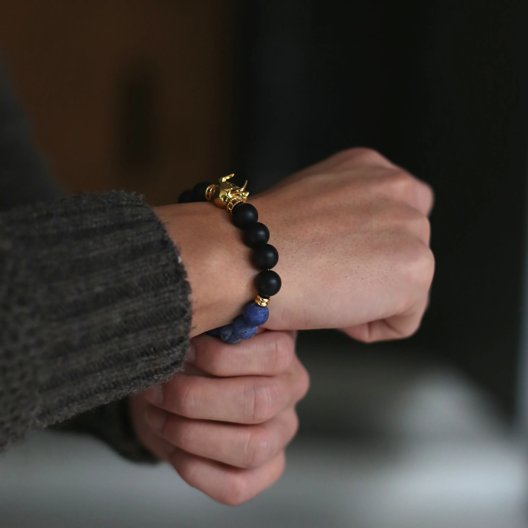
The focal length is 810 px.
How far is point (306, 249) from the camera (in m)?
0.328
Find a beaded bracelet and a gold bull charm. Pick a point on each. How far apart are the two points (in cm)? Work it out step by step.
Beaded bracelet: pixel (252, 241), depth ≈ 31.2 cm
Gold bull charm: pixel (226, 193), depth ≈ 32.4 cm
Offset across the image ≈ 2.2 cm
Depth offset = 32.4 − 31.2 = 1.2 cm
Distance = √(offset across the image² + depth offset²) = √(2.2² + 1.2²) = 2.5 cm
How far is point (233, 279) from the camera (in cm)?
30.8
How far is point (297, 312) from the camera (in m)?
0.326
